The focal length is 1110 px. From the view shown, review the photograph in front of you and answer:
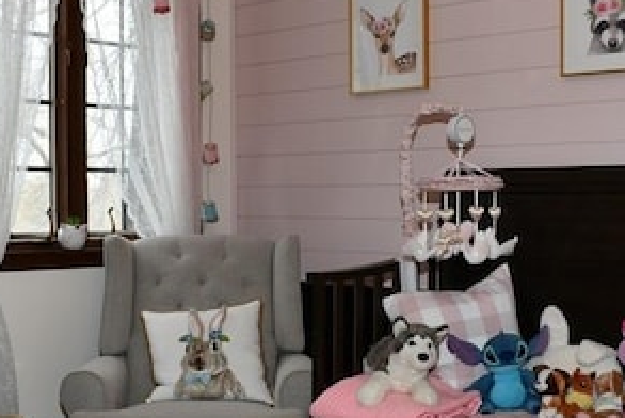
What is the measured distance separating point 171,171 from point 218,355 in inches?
40.0

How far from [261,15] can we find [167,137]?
0.71 meters

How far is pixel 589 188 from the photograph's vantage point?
364 centimetres

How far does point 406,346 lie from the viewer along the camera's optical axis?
3.26 meters

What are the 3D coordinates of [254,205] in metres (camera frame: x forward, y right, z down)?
(4.83, -0.25, -0.01)

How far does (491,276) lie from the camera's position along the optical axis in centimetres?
374

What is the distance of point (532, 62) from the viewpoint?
12.7 feet

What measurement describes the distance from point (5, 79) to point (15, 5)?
0.27 metres

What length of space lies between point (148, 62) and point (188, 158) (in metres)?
0.42

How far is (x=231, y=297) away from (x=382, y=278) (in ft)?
2.28

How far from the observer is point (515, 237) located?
3749 millimetres

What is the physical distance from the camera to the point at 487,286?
3671 millimetres

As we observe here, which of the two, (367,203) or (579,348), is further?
(367,203)

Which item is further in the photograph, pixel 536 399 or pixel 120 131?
pixel 120 131

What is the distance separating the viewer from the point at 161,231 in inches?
176

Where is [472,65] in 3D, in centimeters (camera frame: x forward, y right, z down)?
(404, 58, -52)

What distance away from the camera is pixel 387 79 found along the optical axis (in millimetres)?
4287

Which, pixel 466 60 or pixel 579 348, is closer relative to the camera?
pixel 579 348

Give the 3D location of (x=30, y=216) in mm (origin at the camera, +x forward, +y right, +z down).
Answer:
(4219, -1067, 29)

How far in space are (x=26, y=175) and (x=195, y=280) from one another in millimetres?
751

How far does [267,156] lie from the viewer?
15.6 feet
